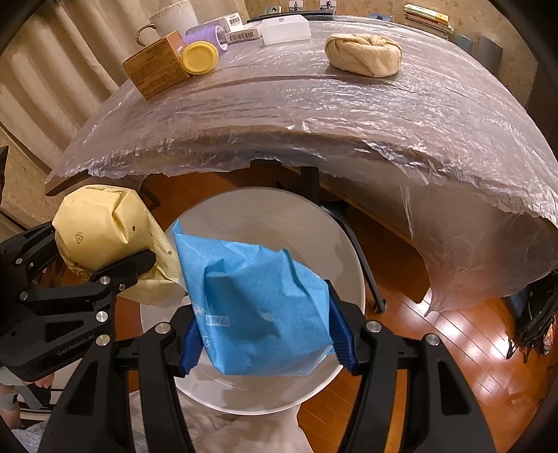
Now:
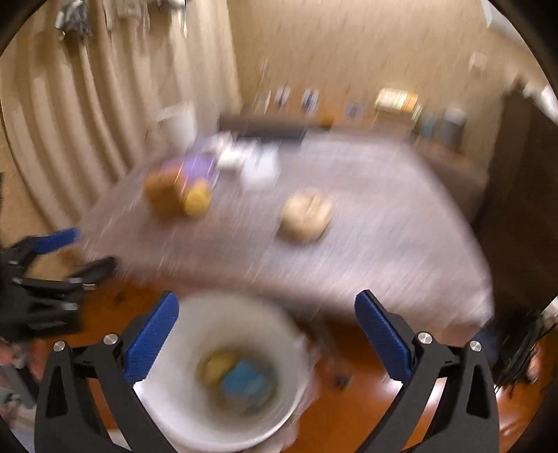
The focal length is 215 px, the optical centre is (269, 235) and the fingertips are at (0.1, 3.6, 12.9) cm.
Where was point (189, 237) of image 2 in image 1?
[188, 93]
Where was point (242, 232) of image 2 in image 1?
[270, 72]
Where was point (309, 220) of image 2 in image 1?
[380, 45]
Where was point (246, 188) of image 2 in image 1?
[269, 40]
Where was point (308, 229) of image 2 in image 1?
[381, 53]
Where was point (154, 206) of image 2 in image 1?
[141, 86]
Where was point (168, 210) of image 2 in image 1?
[160, 82]
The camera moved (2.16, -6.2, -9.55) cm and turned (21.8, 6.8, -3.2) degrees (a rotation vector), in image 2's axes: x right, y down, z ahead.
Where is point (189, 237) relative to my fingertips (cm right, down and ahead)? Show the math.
In image 1: (188, 93)
Lens distortion: too large to triangulate
Depth by eye ≈ 25.8 cm
Right of the camera ≈ -10.1 cm
Down from the camera ≈ 0.3 cm
Offset = (right, down, depth) - fingertips = (-10.1, 0.3, 25.8) - (0.1, 3.6, 12.9) = (-10.2, -3.3, 12.9) cm
Is that point where the fingertips would close? no
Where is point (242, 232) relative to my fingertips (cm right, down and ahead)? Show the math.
In image 1: (270, 72)
Lens distortion: too large to triangulate
Depth by eye ≈ 25.5 cm
Right of the camera = (x - centre x) * depth / focal length = (242 - 269) * 25.5 / 215 = -3.2 cm
Down from the camera = (y - centre y) * depth / focal length = (232 - 235) * 25.5 / 215 = -0.4 cm
Offset = (right, down, depth) - fingertips = (-3.2, -0.4, 25.5) - (0.1, 3.6, 12.9) = (-3.3, -4.0, 12.6) cm
Is that point where the fingertips would close? no
